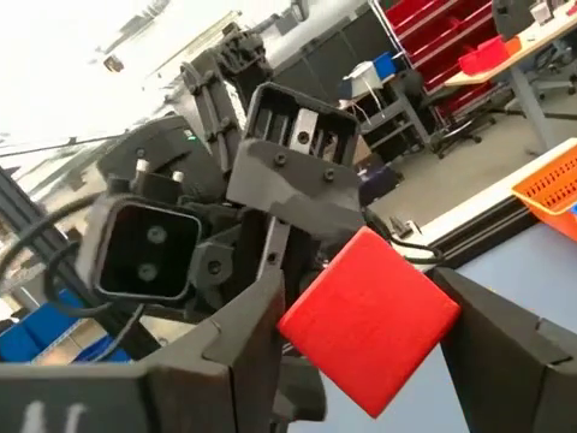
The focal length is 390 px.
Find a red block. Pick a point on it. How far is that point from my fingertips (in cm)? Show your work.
Where the fingertips would meet: pixel (357, 285), depth ≈ 10.9 cm
Red block: pixel (370, 318), depth ≈ 8.4 cm
Ahead = object depth - fingertip depth = 8.4 - 10.9 = -2.5 cm
Right of the fingertips ≈ 0.1 cm
Down from the fingertips ≈ 0.3 cm
Total distance = sqrt(ahead^2 + right^2 + down^2) = sqrt((-2.5)^2 + 0.1^2 + 0.3^2) = 2.5 cm
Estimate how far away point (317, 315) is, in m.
0.085
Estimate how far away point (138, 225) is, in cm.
18.3
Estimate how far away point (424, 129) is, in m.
3.837
